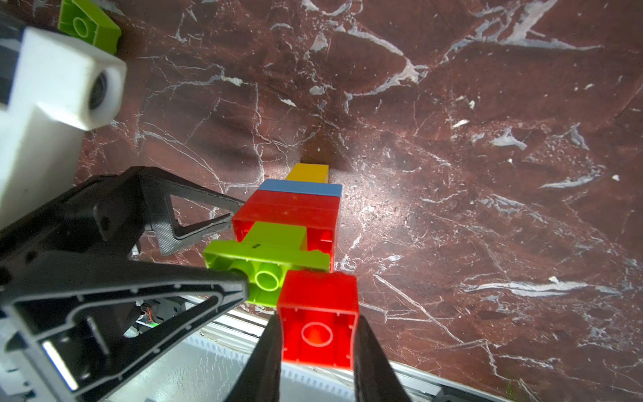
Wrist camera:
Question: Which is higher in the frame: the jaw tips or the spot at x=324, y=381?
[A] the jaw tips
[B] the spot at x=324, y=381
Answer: [A] the jaw tips

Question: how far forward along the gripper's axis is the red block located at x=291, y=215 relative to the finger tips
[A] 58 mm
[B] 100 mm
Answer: [A] 58 mm

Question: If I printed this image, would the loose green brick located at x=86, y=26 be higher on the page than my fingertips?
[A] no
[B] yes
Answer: [B] yes

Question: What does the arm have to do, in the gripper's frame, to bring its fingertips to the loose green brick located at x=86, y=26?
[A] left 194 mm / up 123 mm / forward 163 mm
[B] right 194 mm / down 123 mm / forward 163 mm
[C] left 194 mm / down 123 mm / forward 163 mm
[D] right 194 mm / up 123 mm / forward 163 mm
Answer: [A] left 194 mm / up 123 mm / forward 163 mm

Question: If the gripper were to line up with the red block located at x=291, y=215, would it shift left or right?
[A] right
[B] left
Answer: [B] left

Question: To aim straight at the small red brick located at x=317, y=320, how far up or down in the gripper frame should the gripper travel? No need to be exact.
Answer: up 4 mm

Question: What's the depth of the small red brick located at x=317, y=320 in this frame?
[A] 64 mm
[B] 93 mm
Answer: [B] 93 mm

